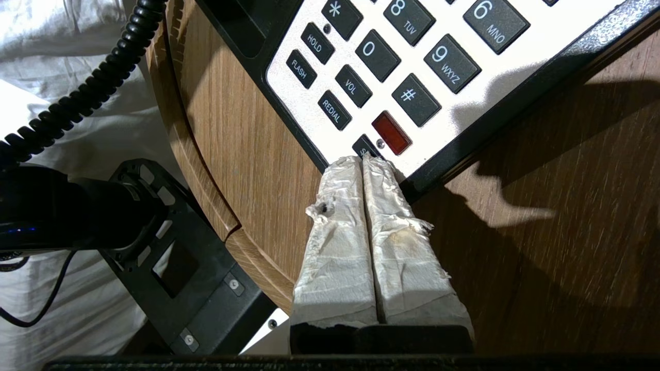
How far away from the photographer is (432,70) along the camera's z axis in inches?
4.06

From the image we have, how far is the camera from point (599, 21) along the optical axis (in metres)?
0.076

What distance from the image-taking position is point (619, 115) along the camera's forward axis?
4.40 inches

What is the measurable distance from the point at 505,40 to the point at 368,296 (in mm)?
76

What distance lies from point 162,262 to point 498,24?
472 millimetres

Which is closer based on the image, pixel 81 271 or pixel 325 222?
pixel 325 222

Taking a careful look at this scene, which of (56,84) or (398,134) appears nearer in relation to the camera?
(398,134)

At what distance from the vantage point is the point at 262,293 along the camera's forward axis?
396mm

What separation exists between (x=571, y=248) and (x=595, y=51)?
80mm

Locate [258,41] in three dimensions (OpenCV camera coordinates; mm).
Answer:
(-34, -68, 153)

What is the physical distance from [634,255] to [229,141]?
206 millimetres

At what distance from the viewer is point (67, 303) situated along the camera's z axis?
2.188 ft

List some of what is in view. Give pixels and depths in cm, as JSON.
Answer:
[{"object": "white keypad", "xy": [450, 110], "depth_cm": 10.3}, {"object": "REDIAL key", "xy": [334, 110], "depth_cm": 12.9}, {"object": "red key", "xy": [392, 133], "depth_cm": 11.7}]

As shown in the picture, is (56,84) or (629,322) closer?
(629,322)

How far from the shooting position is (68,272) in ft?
1.982

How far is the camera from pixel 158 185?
0.462 meters

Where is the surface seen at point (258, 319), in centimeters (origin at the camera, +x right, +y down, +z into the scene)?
(-8.7, 15.7, 39.2)

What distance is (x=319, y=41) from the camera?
0.124m
